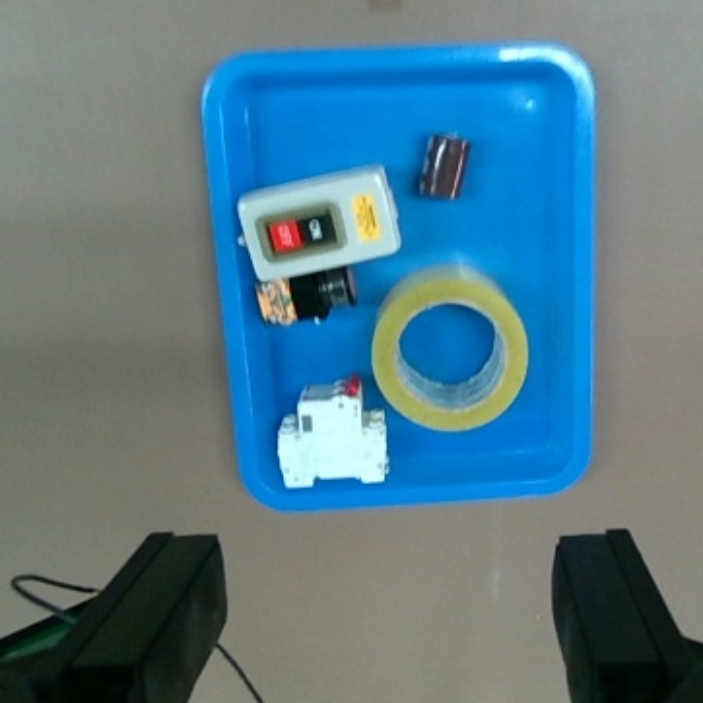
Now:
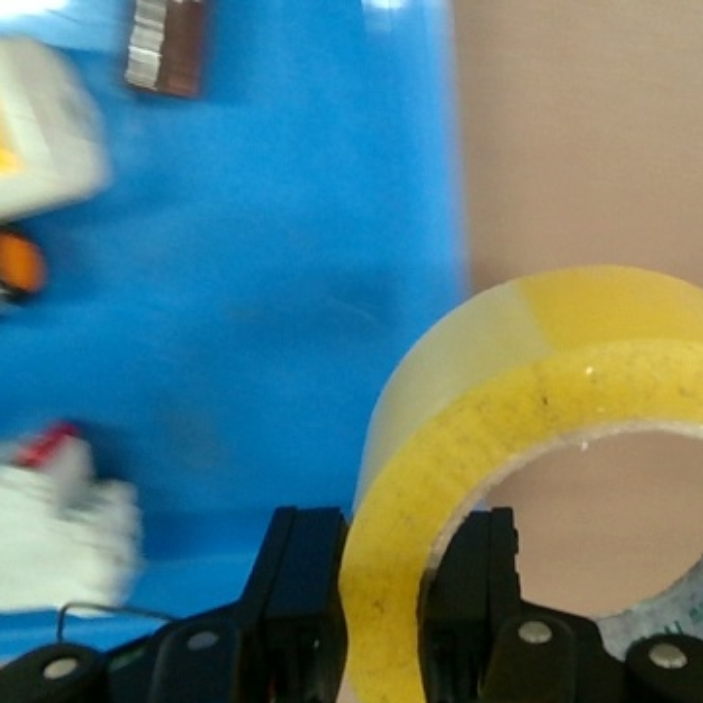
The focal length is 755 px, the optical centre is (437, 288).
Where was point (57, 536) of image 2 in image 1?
[359, 436]
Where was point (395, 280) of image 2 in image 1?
[549, 299]
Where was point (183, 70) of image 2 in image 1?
[450, 183]
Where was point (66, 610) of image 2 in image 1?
[360, 479]
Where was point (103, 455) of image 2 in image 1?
[372, 395]
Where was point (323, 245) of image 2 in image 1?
[511, 278]
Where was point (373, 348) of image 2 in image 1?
[533, 337]
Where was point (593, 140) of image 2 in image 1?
[663, 226]
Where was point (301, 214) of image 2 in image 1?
[501, 261]
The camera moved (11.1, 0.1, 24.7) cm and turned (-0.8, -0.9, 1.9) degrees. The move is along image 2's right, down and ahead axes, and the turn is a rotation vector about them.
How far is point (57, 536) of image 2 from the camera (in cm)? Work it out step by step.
Same point in image 1: (359, 436)
Lens distortion: small
Without the rotation = (359, 436) rotated by (0.8, 0.9, -1.9) degrees = (376, 427)
Shift in x = 376 − 57 = 319 px
Pixels from centre = 376 − 437 = -61 px
Depth = (focal length × move right − pixels from centre × move ahead) / shift = (755 × 11.1 − (-61) × 24.7) / 319 = (8380.5 − (-1506.7)) / 319 = 9887.2 / 319 = 31.0 cm
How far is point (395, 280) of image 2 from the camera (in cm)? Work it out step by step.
Same point in image 1: (549, 299)
Lens distortion: small
Without the rotation = (549, 299) rotated by (0.8, 0.9, -1.9) degrees = (561, 285)
Shift in x = 561 − 395 = 166 px
Pixels from centre = 561 − 437 = 124 px
Depth = (focal length × move right − pixels from centre × move ahead) / shift = (755 × 11.1 − 124 × 24.7) / 166 = (8380.5 − 3062.8) / 166 = 5317.7 / 166 = 32.0 cm
